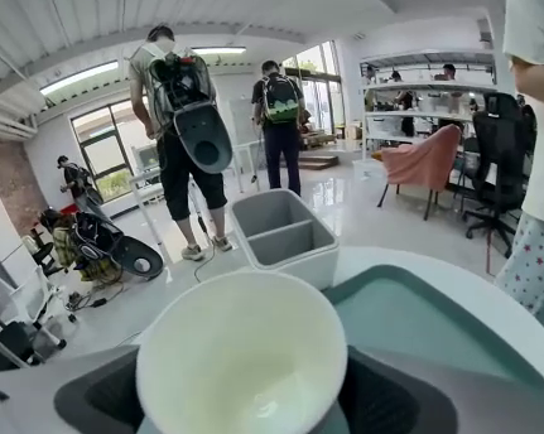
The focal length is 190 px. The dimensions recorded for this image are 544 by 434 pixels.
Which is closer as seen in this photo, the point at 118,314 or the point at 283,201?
the point at 283,201

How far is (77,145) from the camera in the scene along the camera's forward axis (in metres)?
2.705

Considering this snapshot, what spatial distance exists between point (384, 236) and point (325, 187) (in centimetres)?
139.2

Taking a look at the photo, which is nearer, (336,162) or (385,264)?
(385,264)

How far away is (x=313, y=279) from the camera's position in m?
0.182

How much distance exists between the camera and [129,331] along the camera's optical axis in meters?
0.830

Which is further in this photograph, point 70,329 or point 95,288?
point 95,288

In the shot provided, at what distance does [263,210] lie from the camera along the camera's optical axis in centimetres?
26.4

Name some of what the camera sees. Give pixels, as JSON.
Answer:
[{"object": "cup", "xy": [241, 362]}]

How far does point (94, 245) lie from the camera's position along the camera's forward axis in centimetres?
101.3

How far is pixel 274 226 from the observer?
0.274 meters

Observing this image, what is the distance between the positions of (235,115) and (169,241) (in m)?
3.607

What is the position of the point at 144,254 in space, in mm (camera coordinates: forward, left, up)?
(1300, 1020, -272)

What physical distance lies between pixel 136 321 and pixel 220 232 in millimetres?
932

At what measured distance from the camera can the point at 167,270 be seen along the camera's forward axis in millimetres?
1391

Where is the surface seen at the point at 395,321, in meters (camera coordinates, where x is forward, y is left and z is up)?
(0.151, -0.120, -0.090)

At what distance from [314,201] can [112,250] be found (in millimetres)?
2128

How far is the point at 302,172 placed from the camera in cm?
374.2
